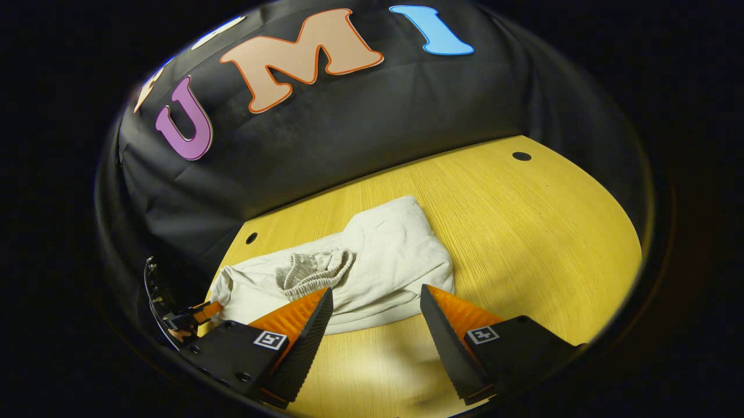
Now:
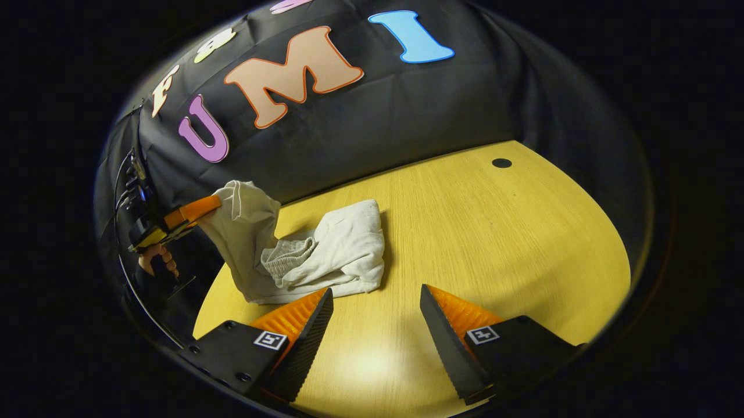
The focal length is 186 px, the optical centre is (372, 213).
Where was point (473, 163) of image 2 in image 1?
[495, 156]
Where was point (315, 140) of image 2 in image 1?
[321, 129]
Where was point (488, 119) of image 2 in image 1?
[502, 114]
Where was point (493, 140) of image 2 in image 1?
[505, 135]
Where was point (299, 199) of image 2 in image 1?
[296, 201]
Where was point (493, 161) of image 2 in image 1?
[513, 155]
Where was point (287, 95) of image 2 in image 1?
[294, 75]
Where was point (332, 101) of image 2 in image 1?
[345, 85]
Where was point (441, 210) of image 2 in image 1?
[486, 204]
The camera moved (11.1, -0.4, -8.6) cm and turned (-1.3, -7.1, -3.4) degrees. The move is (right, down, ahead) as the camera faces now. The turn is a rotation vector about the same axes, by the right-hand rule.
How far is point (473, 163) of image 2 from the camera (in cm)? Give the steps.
Same point in image 1: (495, 156)
Lens distortion: too large to triangulate
Depth by eye ≈ 43.8 cm
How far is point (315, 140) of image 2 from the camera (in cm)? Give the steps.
Same point in image 1: (321, 129)
Lens distortion: too large to triangulate
Depth by eye ≈ 50.6 cm
